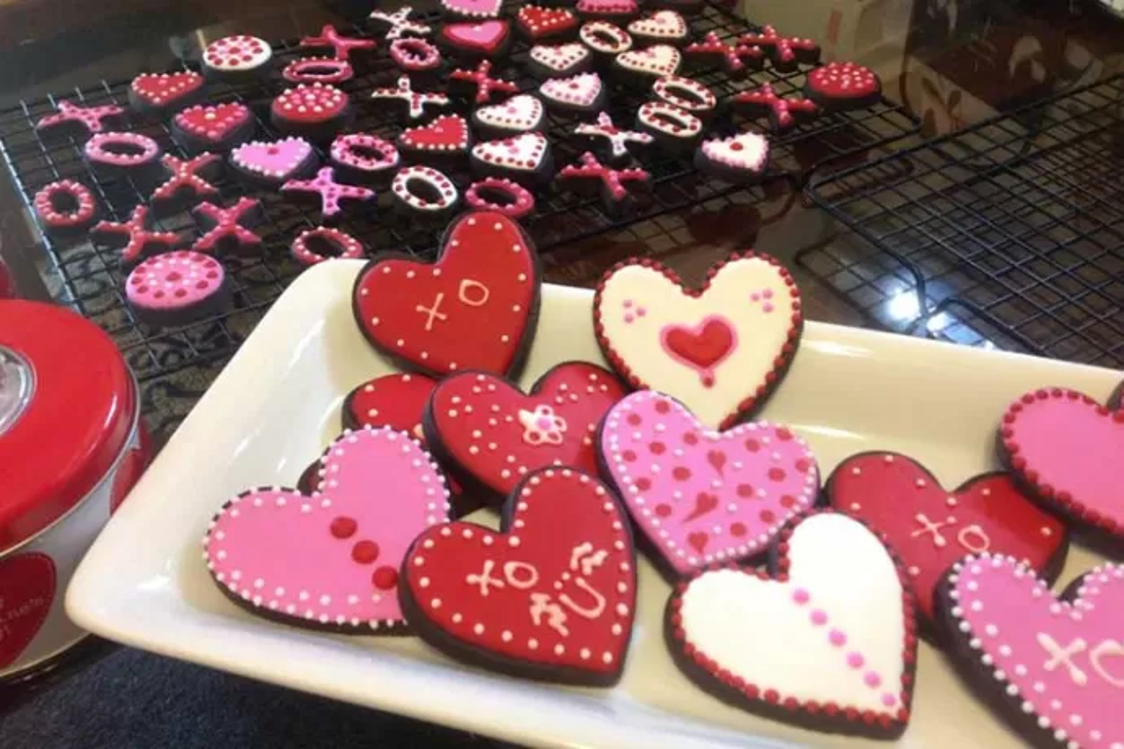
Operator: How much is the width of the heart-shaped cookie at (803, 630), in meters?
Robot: Approximately 0.074 meters.
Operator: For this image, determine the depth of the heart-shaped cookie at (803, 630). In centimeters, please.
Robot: Looks like 47.2 centimeters.
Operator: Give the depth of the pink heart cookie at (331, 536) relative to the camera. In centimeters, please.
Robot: I'd say 49.5 centimeters.
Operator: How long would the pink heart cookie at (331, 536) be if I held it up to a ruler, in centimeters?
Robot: 7.6 centimeters.
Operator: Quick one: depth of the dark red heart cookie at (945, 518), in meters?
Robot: 0.512 meters or so.
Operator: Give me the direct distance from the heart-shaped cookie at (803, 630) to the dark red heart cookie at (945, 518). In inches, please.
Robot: That's roughly 2.8 inches.
